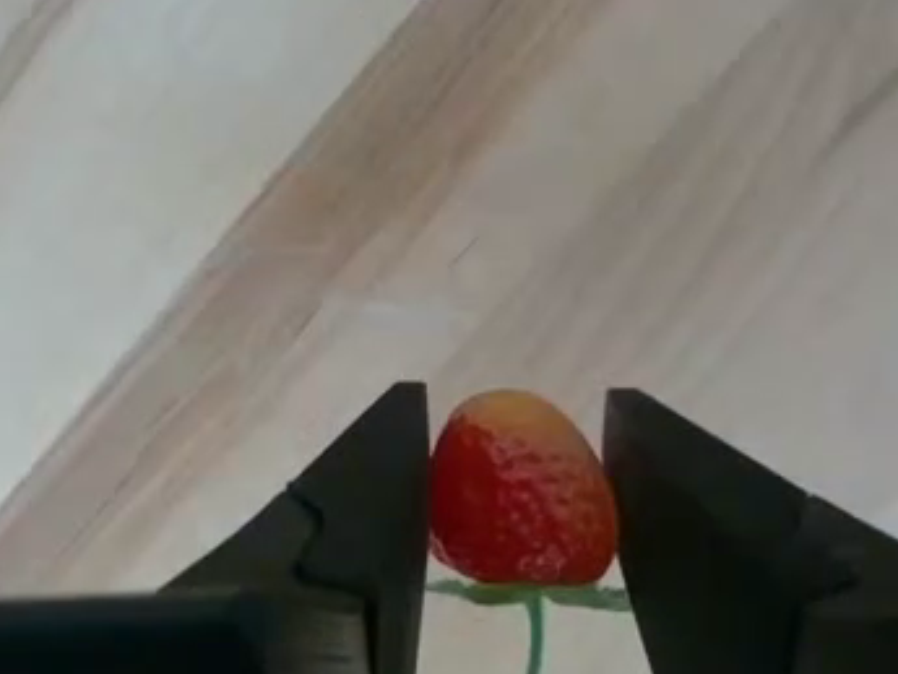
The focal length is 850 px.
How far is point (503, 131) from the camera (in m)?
0.149
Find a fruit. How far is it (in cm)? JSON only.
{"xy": [454, 498], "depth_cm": 9.6}
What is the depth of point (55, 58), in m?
0.141
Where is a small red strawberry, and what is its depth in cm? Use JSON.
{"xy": [519, 493], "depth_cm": 9.4}
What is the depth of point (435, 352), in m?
0.162
